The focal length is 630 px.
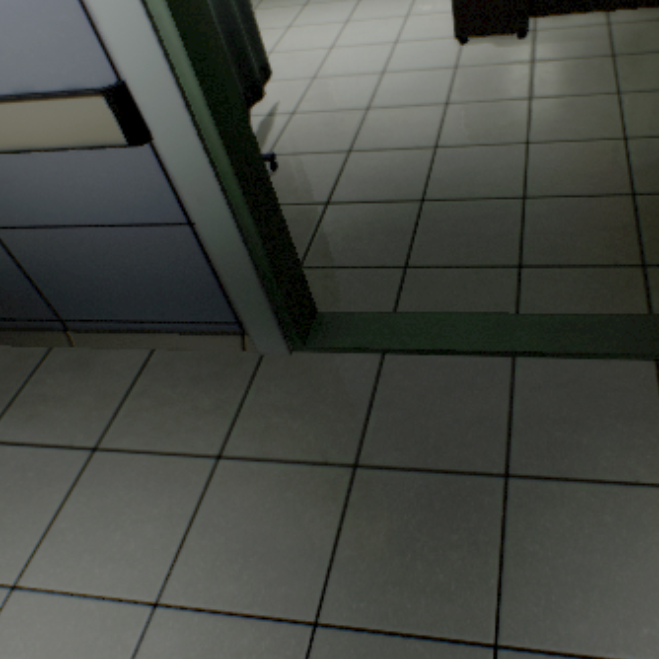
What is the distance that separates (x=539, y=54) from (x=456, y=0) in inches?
26.2

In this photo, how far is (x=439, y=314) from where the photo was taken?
249 centimetres

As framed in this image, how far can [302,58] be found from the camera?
184 inches

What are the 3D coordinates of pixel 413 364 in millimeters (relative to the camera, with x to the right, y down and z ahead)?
(330, 127, 2381)

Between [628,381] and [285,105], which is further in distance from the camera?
[285,105]

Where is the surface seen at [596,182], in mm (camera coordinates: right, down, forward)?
(1295, -711, 2866)

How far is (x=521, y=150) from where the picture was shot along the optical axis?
3195mm

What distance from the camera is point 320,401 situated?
237 centimetres

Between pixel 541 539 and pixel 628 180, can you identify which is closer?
pixel 541 539

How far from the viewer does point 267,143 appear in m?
3.87

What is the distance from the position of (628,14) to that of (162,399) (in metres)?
3.94

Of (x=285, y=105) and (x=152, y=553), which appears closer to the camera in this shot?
(x=152, y=553)

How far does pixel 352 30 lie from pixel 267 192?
10.8ft

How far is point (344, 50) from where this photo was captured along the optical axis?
462 centimetres

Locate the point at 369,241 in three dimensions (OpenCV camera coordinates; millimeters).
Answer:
(206, -420, 2962)

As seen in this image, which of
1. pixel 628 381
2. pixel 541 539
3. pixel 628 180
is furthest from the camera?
pixel 628 180

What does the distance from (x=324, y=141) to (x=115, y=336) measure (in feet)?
5.61

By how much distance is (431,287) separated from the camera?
2646mm

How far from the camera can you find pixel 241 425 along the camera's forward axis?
2389mm

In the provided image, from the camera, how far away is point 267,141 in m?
3.88

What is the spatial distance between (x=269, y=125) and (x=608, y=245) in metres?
2.34

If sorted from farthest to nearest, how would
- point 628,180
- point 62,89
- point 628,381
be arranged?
point 628,180 > point 628,381 > point 62,89

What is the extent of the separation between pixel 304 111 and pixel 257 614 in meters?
3.10
